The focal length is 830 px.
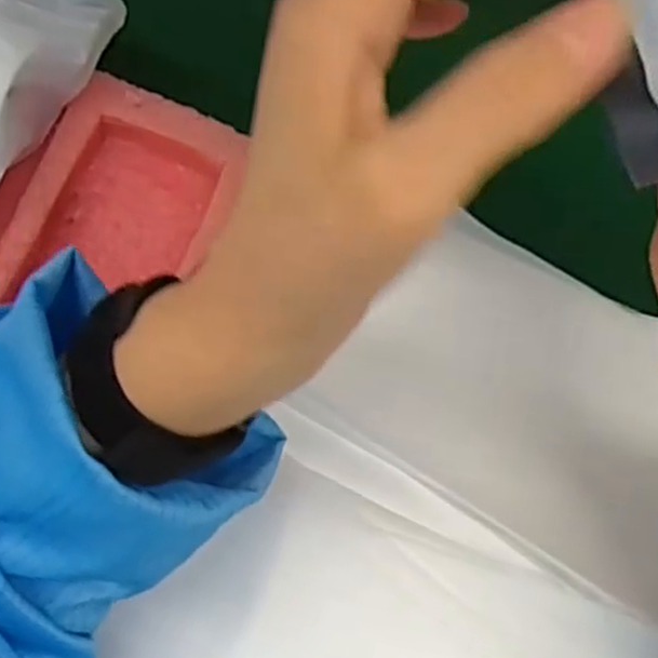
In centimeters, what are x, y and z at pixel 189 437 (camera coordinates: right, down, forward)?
(-4.3, 3.3, 25.0)

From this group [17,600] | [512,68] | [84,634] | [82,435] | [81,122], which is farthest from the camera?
[81,122]

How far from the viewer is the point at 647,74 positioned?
7.63 inches

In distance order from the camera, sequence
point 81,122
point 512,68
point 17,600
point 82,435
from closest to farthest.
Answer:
point 512,68 < point 82,435 < point 17,600 < point 81,122

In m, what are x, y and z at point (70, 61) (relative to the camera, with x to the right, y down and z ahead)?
(-0.115, -0.118, 0.358)

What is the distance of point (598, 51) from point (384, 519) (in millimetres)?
227

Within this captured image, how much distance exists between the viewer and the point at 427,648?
0.358 m

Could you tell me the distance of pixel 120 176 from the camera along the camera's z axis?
0.403 m

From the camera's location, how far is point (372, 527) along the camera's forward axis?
0.360 meters

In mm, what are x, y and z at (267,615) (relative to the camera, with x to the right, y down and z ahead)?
(-27, 121, 344)

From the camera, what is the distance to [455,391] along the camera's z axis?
0.376 meters

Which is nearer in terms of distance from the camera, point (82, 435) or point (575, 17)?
point (575, 17)

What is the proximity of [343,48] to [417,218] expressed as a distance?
0.044 m

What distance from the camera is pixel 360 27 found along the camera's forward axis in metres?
0.196

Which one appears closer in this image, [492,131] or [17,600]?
[492,131]

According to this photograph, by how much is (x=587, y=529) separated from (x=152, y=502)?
0.209 metres

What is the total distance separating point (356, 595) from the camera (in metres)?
0.356

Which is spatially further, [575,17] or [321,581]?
[321,581]

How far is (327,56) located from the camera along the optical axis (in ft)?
0.639

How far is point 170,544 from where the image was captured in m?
0.271

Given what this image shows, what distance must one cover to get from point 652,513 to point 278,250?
0.799 ft

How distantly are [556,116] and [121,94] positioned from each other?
0.263m

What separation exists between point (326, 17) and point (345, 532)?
0.744 ft
